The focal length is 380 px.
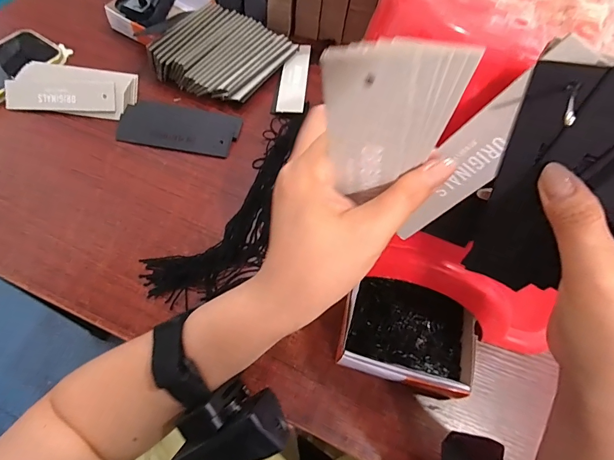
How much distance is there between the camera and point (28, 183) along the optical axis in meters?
0.36

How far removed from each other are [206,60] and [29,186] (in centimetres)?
23.9

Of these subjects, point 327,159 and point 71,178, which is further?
point 71,178

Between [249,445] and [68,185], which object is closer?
[249,445]

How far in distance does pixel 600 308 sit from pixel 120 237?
0.35 m

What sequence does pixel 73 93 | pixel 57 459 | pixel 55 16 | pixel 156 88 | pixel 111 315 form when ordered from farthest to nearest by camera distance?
1. pixel 55 16
2. pixel 156 88
3. pixel 73 93
4. pixel 111 315
5. pixel 57 459

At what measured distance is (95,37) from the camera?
0.48 metres

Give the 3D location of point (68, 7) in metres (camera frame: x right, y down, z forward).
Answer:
(-0.340, -0.318, 0.503)

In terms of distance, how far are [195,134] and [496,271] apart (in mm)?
330

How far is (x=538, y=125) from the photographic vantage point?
180mm

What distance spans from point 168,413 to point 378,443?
15.8 cm

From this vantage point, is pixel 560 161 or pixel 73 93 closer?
pixel 560 161

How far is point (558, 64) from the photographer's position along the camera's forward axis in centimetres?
16.4

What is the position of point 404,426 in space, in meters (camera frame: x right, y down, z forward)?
(0.074, 0.152, 0.298)

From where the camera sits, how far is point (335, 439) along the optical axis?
0.29 meters

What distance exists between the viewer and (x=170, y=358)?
21.0cm

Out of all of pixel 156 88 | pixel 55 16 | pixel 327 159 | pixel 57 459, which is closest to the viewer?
pixel 327 159

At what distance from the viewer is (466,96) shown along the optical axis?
7.60 inches

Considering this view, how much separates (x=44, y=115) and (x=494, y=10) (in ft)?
1.46

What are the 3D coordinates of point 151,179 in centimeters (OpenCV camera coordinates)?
(-16.7, -5.5, 38.6)

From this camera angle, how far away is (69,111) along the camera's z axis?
16.02 inches

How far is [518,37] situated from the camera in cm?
18.5

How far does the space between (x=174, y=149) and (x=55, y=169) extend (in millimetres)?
124
